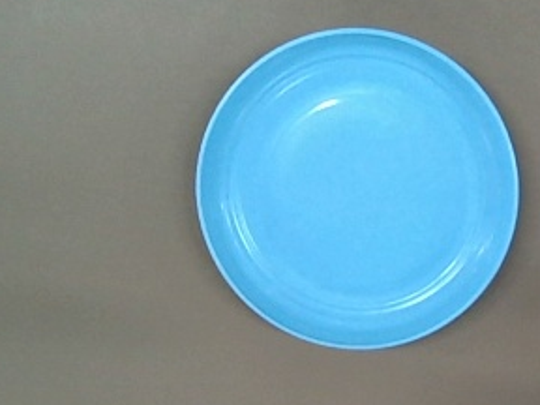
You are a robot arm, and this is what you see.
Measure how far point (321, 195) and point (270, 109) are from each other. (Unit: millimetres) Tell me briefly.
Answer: The distance is about 62 mm.
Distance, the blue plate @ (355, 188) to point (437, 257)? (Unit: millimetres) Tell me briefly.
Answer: Roughly 69 mm in a straight line.
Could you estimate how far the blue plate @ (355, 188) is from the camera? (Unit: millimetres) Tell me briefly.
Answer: Approximately 464 mm.
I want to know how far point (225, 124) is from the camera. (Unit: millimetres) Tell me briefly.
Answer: 461 mm, roughly.
